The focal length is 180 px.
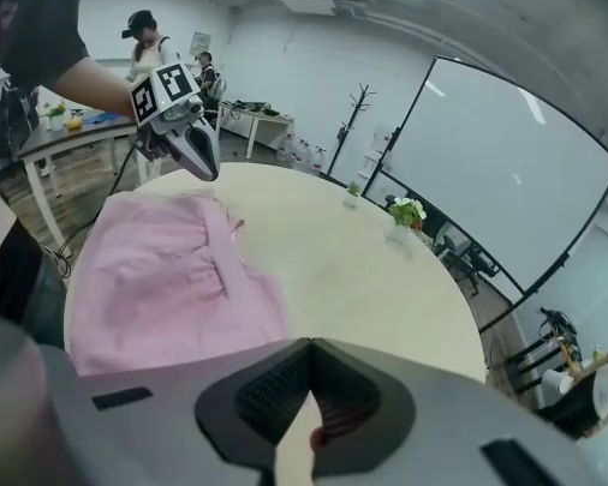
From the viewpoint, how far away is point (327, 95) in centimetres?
260.2

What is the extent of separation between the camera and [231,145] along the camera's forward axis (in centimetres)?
319.0

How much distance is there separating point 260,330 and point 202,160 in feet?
0.893

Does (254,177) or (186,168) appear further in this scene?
(254,177)

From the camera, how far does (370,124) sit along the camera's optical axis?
2.479m

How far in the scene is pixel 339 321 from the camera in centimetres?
26.9

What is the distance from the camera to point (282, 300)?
0.261m

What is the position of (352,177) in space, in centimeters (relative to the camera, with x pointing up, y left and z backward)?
(113.5, -82.1, -294.1)

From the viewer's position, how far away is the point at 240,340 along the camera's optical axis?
0.605 feet

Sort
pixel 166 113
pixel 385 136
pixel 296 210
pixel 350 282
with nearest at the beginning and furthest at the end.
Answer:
1. pixel 166 113
2. pixel 350 282
3. pixel 296 210
4. pixel 385 136

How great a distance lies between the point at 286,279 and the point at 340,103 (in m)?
3.335

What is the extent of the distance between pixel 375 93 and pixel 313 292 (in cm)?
329.7

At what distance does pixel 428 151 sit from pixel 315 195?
32.69 inches

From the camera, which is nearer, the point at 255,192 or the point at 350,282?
the point at 350,282

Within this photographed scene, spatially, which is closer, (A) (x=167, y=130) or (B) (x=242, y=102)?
(A) (x=167, y=130)

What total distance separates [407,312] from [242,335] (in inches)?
12.92

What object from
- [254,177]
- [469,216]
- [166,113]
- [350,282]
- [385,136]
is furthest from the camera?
[385,136]

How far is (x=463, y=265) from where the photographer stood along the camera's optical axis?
92.22 inches

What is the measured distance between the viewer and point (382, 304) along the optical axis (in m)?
0.330

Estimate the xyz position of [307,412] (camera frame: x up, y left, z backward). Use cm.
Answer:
(-19.0, -0.1, -15.6)

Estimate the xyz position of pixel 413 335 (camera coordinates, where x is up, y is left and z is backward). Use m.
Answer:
(-0.178, -0.212, -0.290)

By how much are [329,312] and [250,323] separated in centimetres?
12.8

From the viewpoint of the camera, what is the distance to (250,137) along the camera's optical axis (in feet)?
8.850
